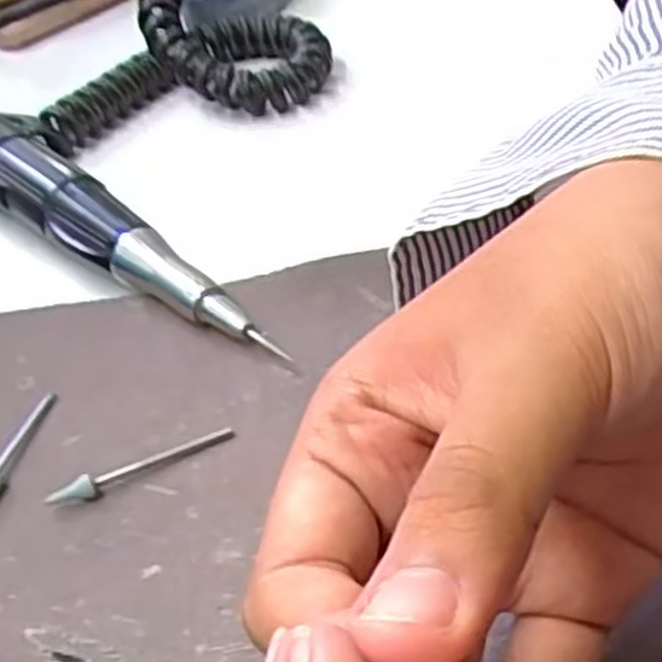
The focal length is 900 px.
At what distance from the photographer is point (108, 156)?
370mm

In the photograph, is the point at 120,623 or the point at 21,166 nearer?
the point at 120,623

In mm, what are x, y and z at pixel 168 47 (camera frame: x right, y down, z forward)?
(-63, -112, 374)

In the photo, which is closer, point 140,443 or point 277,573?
point 277,573

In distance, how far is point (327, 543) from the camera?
14.2 cm

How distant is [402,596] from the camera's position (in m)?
0.10

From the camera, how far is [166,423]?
254 mm

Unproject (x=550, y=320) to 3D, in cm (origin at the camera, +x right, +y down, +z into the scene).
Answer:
(3.3, -0.2, 13.4)

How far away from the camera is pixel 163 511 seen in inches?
9.11

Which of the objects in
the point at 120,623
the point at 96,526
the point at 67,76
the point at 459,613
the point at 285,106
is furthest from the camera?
the point at 67,76

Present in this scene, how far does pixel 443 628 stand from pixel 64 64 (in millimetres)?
410

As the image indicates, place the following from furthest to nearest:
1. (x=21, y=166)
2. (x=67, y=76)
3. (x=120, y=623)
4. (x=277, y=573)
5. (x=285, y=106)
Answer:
(x=67, y=76)
(x=285, y=106)
(x=21, y=166)
(x=120, y=623)
(x=277, y=573)

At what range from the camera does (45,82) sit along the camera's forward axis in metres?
0.47

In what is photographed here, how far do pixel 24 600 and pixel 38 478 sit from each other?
0.04 metres

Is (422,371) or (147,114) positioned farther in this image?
(147,114)

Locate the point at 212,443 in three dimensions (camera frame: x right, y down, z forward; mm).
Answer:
(-31, 30, 244)

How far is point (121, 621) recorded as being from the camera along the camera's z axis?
20.9 centimetres

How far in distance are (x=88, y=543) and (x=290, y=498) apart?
0.322 ft

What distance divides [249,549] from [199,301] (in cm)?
8.4

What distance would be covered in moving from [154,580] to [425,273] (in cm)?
10.0

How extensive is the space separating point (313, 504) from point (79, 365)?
0.494ft

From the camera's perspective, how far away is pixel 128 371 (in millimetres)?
273

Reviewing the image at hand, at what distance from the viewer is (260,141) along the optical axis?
1.220ft
